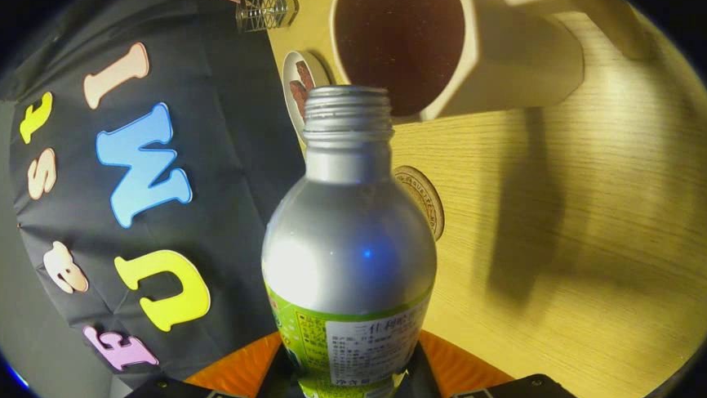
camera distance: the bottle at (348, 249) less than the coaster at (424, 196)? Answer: Yes.
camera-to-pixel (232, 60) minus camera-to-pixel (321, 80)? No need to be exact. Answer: Approximately 0.27m.
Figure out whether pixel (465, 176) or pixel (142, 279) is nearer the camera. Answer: Pixel (465, 176).
